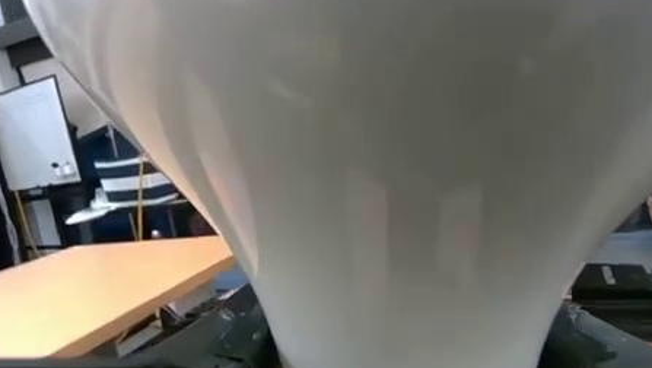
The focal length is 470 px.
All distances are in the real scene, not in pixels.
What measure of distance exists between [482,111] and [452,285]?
25mm

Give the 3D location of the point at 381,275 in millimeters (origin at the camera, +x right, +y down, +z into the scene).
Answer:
(8, 13, 66)

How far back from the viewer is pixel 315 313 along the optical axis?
7.0 cm

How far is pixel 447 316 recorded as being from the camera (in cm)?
6.7

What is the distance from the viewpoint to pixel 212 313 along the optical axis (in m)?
0.081

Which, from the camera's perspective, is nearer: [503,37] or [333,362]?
[503,37]

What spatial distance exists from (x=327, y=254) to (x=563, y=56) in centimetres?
3.9

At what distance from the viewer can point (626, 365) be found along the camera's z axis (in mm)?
69

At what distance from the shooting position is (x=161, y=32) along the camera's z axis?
0.190ft

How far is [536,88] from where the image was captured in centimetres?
5.4

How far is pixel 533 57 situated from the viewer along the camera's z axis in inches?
2.08

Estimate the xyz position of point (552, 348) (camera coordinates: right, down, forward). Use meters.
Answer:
(0.038, 0.027, 0.077)

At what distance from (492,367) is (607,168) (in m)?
0.034

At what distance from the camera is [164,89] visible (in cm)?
6.1

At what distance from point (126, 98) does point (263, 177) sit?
0.022 m

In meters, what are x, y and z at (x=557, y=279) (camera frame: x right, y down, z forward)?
(0.035, 0.014, 0.069)

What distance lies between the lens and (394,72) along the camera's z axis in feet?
0.177
